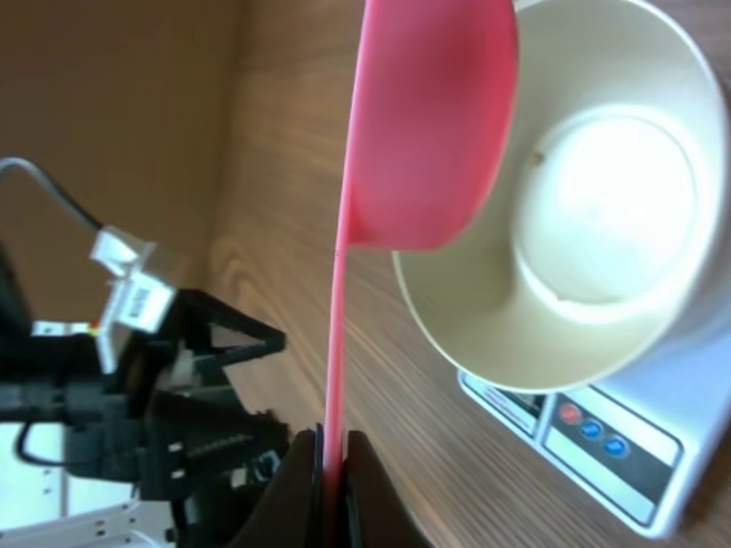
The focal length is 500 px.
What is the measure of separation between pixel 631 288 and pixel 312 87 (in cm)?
47.9

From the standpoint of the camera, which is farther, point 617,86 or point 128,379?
point 128,379

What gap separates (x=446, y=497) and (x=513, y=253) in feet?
0.708

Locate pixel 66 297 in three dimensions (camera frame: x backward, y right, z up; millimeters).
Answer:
(-918, -581, -46)

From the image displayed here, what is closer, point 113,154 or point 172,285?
point 172,285

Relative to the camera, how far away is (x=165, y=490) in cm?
27.0

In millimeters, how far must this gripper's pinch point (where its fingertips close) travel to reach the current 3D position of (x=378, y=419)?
399

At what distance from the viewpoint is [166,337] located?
0.311m

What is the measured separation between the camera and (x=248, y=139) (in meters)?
0.799

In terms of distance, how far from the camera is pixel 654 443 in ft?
0.811

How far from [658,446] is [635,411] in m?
0.018

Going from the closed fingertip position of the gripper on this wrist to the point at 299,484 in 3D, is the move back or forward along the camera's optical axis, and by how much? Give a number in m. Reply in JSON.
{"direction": "back", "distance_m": 0.025}

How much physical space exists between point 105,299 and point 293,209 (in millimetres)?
541

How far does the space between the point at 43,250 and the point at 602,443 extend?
0.947m

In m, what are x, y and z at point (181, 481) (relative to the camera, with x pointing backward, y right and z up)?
(-0.273, -0.104, -0.118)

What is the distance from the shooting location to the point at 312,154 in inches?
23.81

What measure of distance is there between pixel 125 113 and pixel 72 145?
0.347 ft

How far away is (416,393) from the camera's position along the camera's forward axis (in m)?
0.430

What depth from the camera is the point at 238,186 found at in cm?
84.0

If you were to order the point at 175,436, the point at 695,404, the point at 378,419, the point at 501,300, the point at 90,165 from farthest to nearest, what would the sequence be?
1. the point at 90,165
2. the point at 378,419
3. the point at 501,300
4. the point at 175,436
5. the point at 695,404

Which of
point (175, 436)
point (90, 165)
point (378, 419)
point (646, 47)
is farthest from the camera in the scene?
point (90, 165)

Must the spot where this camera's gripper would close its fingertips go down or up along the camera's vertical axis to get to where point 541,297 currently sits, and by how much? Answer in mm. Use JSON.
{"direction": "up", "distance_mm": 22}

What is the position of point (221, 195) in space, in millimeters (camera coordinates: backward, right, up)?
(-917, -273, 148)

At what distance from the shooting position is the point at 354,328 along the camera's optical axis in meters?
0.519

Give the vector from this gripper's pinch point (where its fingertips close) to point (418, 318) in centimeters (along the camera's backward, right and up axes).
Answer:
(-17.3, 3.4, 1.1)

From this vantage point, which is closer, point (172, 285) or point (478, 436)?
point (172, 285)

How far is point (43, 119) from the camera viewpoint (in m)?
0.780
